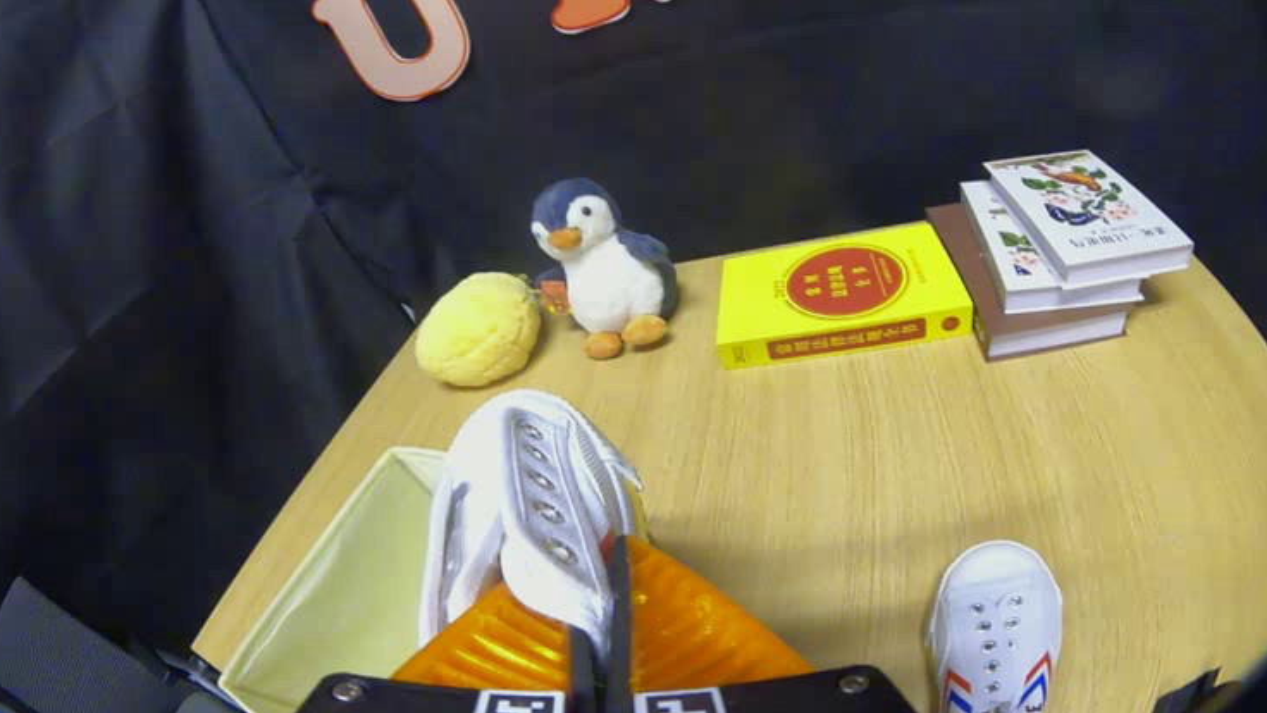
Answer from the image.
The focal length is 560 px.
(1) In the camera image, is it false that the white sneaker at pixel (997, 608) isn't on the yellow soft toy's left?
Solution: No
(2) If the plush penguin got shoved away from the white sneaker, would it move to the right from the camera's view?
Solution: No
(3) With focus locked on the white sneaker, does the plush penguin sit behind the focus or in front of the focus?
Solution: Behind the focus
(4) Using a camera frame where z increases straight out from the lens, is the z value of the white sneaker larger than that of the plush penguin?
Solution: No
(5) If you spun the picture half a turn, which of the yellow soft toy or the white sneaker would sit higher in the frame?
Solution: The white sneaker
